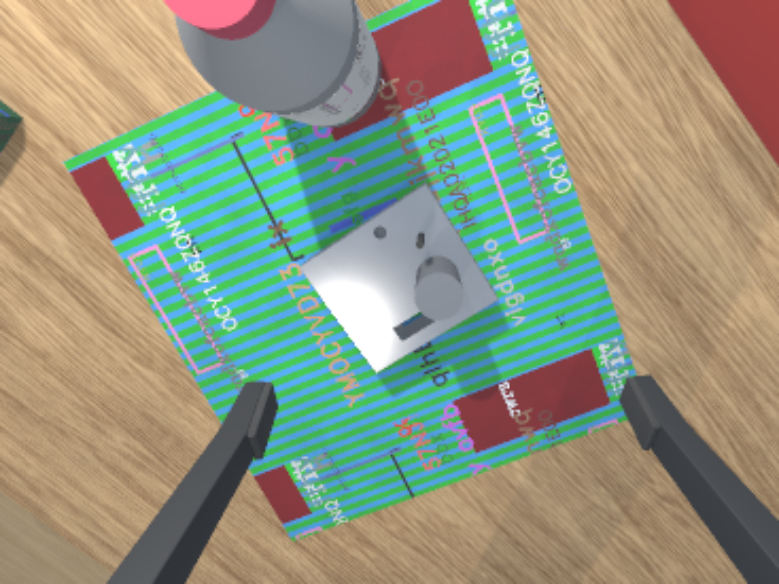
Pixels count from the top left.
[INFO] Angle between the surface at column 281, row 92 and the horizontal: 58°
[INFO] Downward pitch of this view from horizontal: 73°
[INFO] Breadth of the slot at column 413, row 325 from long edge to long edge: 1.0 cm
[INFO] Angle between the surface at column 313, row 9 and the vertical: 32°
